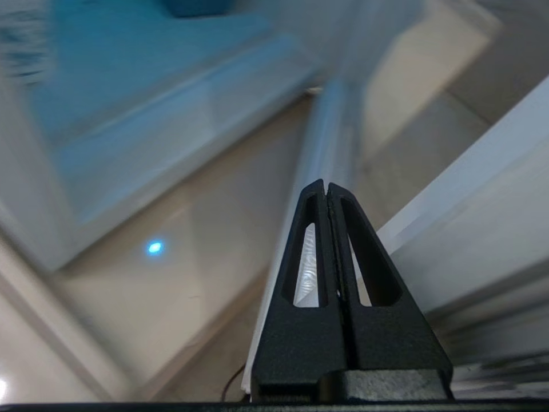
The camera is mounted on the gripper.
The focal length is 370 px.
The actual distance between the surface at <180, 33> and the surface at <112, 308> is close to 28.8 centimetres.
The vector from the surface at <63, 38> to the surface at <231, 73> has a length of 15.7 centimetres.
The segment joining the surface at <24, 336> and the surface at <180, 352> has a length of 10.7 centimetres.
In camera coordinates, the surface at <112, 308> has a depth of 30.1 centimetres.
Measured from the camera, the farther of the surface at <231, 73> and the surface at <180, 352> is the surface at <231, 73>.
